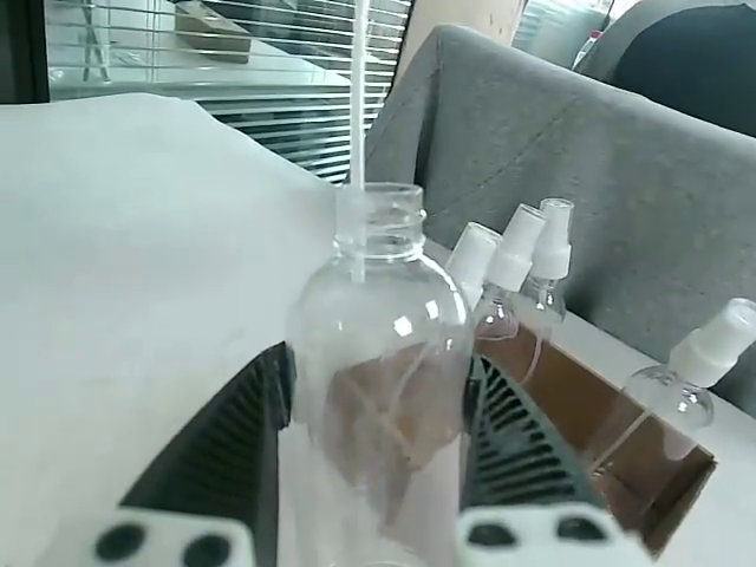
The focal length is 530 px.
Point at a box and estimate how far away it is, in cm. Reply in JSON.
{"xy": [575, 398], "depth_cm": 33.7}
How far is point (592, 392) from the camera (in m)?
0.328
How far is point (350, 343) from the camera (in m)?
0.122
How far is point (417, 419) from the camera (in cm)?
13.0
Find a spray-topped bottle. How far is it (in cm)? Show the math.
Location: (494, 315)
Opposite edges: (491, 340), (524, 205)
Span in pixels = √((524 − 491)² + (340 − 205)²) = 139 px
True span ≈ 7.6 cm
Depth = focal length × true span / span in pixels = 530 × 7.6 / 139 = 29.0 cm
